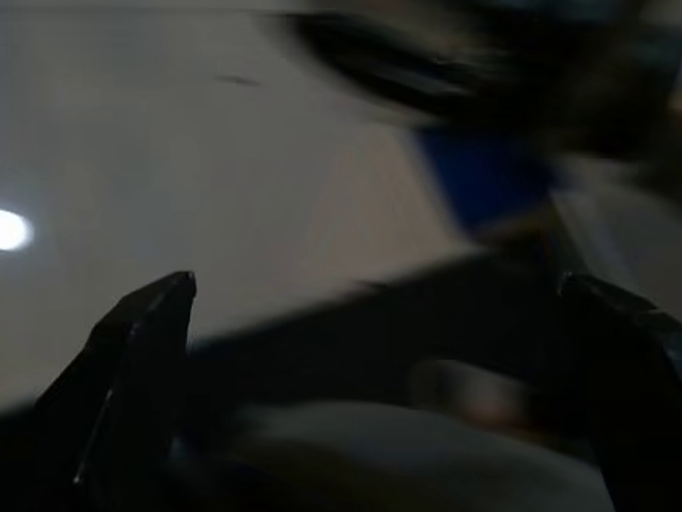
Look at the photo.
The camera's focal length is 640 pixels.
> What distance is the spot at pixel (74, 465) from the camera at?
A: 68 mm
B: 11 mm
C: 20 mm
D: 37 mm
A
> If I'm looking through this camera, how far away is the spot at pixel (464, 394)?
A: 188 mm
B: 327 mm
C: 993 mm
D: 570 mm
C
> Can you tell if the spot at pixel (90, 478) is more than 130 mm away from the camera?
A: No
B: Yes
A
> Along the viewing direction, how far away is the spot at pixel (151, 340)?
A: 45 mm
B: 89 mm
B
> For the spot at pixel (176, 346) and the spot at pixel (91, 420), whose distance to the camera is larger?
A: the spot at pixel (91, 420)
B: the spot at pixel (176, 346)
B
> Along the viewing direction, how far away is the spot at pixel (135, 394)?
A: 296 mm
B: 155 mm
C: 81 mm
C
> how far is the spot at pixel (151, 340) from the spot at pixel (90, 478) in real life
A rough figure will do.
24 mm.
